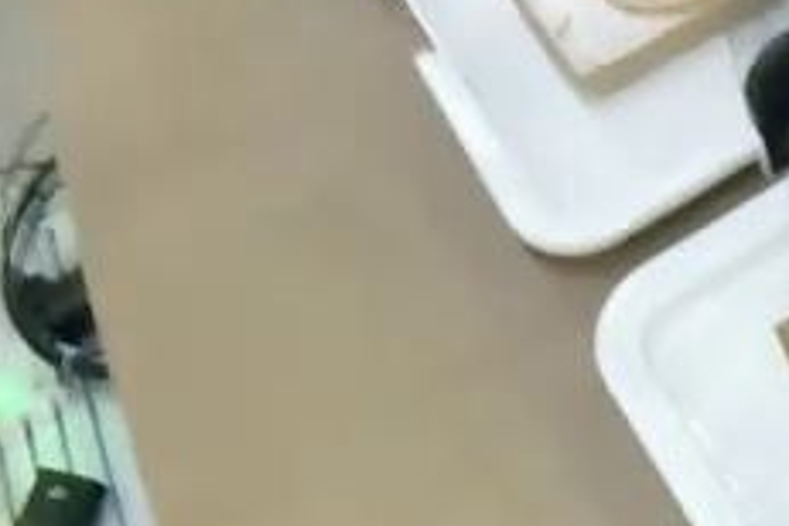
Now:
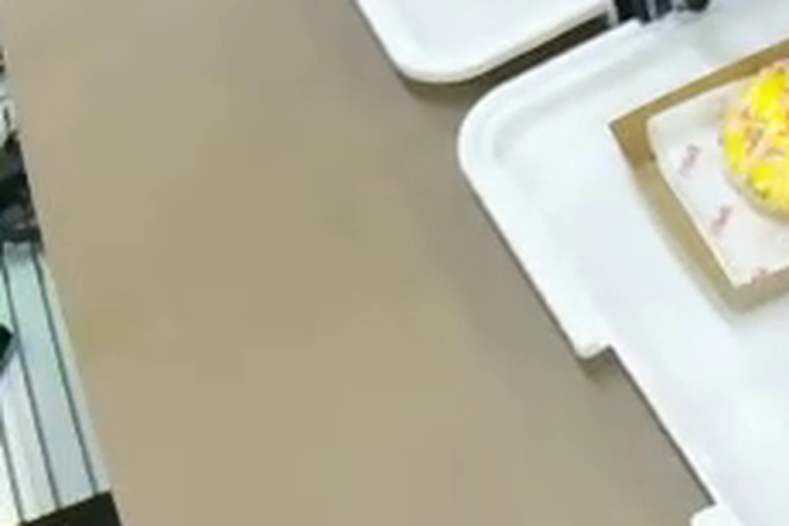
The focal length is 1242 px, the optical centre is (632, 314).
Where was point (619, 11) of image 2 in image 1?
[774, 161]
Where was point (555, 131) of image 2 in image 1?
[710, 323]
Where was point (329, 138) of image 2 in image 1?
[442, 319]
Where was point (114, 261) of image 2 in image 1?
[207, 469]
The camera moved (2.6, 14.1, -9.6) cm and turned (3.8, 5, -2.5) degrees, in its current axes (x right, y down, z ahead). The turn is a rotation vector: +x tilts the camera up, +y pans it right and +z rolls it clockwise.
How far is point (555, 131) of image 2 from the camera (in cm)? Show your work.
In image 1: (710, 323)
Lens distortion: small
Without the rotation = (710, 323) rotated by (-3.8, -5, 2.5) degrees = (599, 407)
Shift in y = 407 − 131 = 276 px
Pixels from centre = 407 − 314 = 93 px
Depth = (focal length × move down − pixels from centre × move ahead) / shift = (1242 × 14.1 − 93 × (-9.6)) / 276 = (17512.2 − (-892.8)) / 276 = 18405 / 276 = 66.7 cm
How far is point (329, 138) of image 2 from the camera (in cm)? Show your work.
In image 1: (442, 319)
Lens distortion: small
Without the rotation = (442, 319) rotated by (-3.8, -5, 2.5) degrees = (327, 391)
Shift in y = 391 − 138 = 253 px
Pixels from centre = 391 − 314 = 77 px
Depth = (focal length × move down − pixels from centre × move ahead) / shift = (1242 × 14.1 − 77 × (-9.6)) / 253 = (17512.2 − (-739.2)) / 253 = 18251.4 / 253 = 72.1 cm
